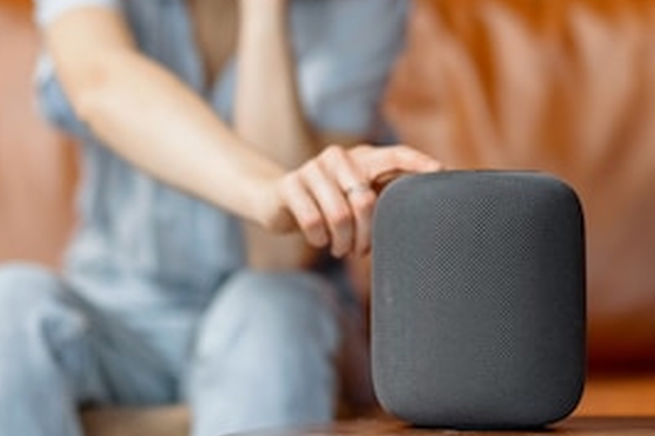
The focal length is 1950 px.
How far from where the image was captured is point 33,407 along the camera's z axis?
4.44 ft

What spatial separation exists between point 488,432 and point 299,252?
0.69 m

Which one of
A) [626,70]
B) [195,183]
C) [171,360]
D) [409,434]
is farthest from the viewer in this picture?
[626,70]

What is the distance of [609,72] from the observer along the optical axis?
6.25 feet

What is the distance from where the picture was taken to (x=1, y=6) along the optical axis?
199 centimetres

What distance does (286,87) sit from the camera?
155 cm

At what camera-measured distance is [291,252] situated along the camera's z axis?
1.60m

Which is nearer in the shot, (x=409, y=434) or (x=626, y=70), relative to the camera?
(x=409, y=434)

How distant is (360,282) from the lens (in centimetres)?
186

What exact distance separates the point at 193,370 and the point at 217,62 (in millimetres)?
368

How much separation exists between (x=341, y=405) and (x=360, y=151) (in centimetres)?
49

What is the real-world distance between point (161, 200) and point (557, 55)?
492mm

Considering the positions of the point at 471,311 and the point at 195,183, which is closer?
the point at 471,311

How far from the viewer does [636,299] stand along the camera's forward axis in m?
1.82

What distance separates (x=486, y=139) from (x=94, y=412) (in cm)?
60

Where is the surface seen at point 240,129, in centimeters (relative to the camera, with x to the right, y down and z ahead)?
(-7, -7, 155)

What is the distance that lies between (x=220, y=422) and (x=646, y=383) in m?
0.50

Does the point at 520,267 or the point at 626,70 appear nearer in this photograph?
the point at 520,267

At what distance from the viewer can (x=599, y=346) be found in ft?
6.01

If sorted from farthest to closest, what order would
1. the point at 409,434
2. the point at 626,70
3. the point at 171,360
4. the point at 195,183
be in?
1. the point at 626,70
2. the point at 171,360
3. the point at 195,183
4. the point at 409,434

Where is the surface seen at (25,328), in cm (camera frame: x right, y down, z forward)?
(-21, 8, 138)

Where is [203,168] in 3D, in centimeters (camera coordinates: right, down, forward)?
(-8, -3, 129)

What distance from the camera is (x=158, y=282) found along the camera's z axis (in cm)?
162
